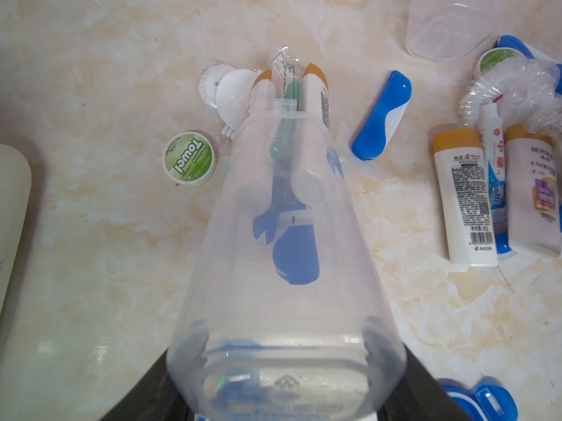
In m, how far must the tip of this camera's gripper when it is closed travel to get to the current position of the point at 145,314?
0.156

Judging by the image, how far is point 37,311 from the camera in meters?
0.193

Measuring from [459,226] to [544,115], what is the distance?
13.1cm

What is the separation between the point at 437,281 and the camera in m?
0.221

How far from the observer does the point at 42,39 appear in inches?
8.68

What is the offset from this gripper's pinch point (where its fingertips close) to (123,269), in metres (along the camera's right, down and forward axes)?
(-0.134, -0.001, 0.105)

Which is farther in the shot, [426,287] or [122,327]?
[426,287]

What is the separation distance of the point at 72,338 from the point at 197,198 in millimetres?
142

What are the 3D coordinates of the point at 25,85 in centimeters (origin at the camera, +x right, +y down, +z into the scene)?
(-23.5, -10.8, 21.4)

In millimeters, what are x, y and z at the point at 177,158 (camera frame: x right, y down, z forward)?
(-95, -46, 216)

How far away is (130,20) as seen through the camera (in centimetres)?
23.0

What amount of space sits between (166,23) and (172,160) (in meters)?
0.137

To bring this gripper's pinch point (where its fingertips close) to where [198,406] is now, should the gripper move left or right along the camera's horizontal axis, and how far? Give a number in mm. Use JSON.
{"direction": "left", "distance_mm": 20}

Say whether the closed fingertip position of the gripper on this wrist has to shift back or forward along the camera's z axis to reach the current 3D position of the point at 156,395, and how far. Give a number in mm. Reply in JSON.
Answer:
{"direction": "back", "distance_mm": 34}

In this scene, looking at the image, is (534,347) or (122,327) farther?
(534,347)

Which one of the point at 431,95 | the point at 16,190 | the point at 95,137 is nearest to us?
the point at 16,190

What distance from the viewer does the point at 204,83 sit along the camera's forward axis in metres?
0.228

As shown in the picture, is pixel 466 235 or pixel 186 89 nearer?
pixel 466 235

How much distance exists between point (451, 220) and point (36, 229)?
0.362 m

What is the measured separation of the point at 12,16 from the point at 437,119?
431 millimetres

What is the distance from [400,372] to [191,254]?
0.588ft

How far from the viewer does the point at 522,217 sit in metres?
0.201

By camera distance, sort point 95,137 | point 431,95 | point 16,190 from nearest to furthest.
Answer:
point 16,190
point 95,137
point 431,95

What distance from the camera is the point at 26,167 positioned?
193 millimetres

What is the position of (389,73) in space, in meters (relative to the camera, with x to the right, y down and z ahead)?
(0.115, -0.137, 0.246)

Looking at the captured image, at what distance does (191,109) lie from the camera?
0.734 feet

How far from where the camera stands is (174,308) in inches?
7.94
